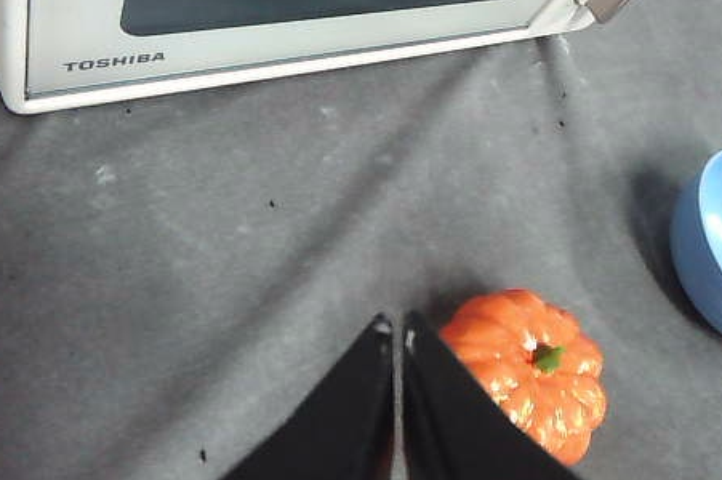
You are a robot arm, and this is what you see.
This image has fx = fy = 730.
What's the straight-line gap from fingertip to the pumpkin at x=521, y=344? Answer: The gap is 22.6 centimetres.
